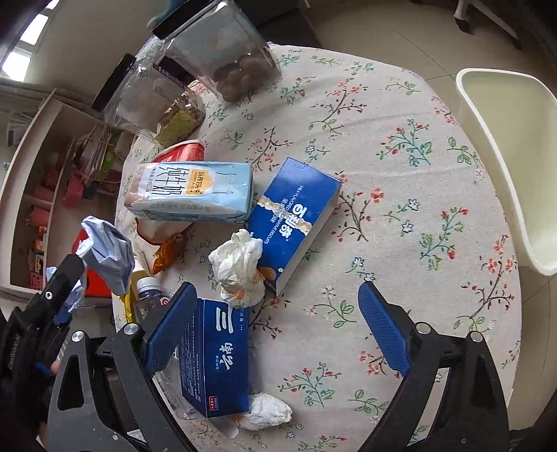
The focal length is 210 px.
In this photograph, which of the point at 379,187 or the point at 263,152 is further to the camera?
the point at 263,152

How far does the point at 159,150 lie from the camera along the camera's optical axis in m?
0.329

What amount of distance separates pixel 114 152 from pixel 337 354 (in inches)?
51.94

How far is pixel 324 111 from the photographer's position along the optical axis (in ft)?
0.621

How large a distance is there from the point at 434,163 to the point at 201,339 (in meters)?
0.228

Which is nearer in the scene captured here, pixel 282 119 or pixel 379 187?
pixel 379 187

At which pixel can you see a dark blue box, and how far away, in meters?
(216,358), 0.139 meters

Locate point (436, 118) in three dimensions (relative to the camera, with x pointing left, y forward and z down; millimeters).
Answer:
(-140, 134, -96)

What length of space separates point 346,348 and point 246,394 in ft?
0.303

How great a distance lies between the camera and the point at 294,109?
20.7cm

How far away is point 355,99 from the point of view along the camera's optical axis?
0.174 m

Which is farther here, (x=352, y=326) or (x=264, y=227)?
(x=264, y=227)

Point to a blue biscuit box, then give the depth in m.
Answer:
[296, 216], 0.162 m

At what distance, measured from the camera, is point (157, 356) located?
0.213ft

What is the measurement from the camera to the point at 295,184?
0.550 feet

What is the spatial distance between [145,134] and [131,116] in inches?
1.71

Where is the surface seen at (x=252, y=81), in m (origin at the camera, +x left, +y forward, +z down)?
(0.034, 0.230, -0.188)

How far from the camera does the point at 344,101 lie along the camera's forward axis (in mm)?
181

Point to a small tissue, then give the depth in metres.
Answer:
(268,410), 0.127 metres

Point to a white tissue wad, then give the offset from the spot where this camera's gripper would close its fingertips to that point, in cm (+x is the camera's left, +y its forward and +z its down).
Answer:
(240, 268), offset (2.7, 1.3, -0.9)

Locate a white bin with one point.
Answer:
[508,167]

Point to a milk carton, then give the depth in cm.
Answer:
[191, 191], 17.2 cm

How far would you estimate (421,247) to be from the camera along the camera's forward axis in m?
0.130
